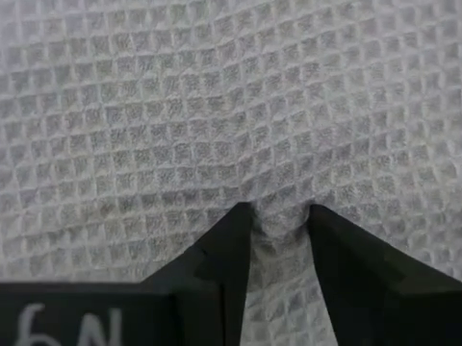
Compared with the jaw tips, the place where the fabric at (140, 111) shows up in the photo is higher.
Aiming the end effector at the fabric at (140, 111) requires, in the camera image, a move up.
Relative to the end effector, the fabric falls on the left.
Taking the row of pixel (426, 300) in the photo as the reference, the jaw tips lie above it.
